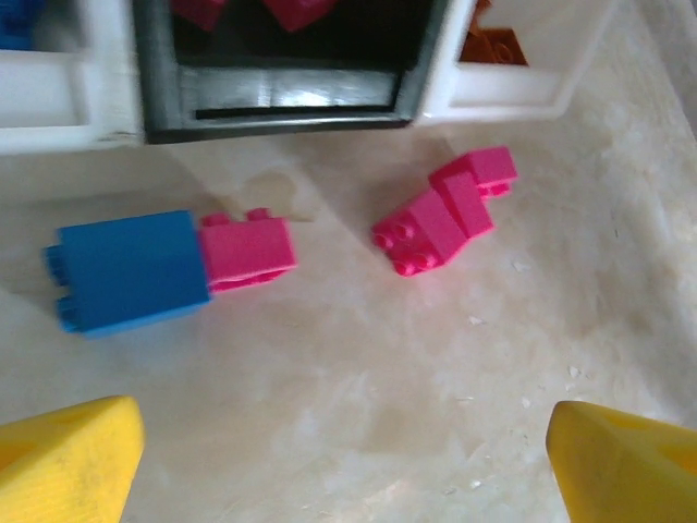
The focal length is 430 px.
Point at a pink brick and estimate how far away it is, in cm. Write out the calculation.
Location: (245, 248)
Edges: (202, 256), (290, 238)
Apparent size = sqrt((290 - 202)**2 + (256 - 238)**2) = 90 px
Physical size ~ 3.1 cm
Distance from the camera = focal length * physical size / apparent size = 430 * 3.1 / 90 = 14.8 cm
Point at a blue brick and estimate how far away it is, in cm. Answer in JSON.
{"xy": [131, 270], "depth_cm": 12.9}
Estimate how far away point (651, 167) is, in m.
0.36
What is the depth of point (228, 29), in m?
0.20
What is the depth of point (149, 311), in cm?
12.9
